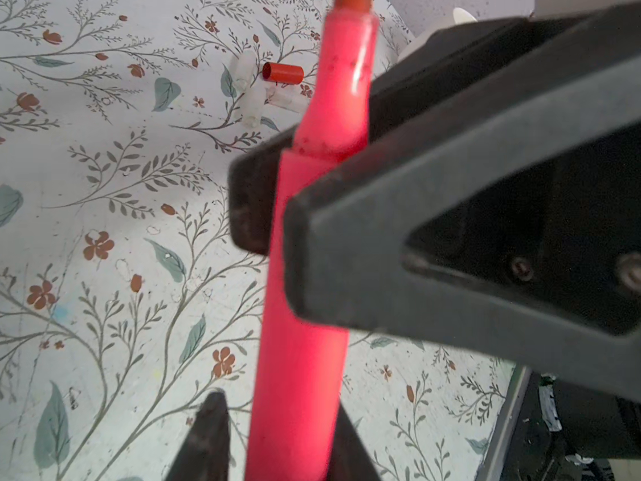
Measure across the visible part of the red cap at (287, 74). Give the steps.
True size ≈ 4.1 cm
Edges: (262, 71), (303, 77)
Size in pixels = sqrt((303 - 262)^2 + (77 - 71)^2) = 41 px
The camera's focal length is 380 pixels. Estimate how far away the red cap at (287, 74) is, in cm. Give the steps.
Distance from the camera = focal length * true size / size in pixels = 380 * 4.1 / 41 = 38.0 cm
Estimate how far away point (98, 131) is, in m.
0.25
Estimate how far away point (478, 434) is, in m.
0.31
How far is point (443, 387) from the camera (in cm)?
31.3
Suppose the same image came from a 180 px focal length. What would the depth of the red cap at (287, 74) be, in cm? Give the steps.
Distance from the camera = focal length * true size / size in pixels = 180 * 4.1 / 41 = 18.0 cm
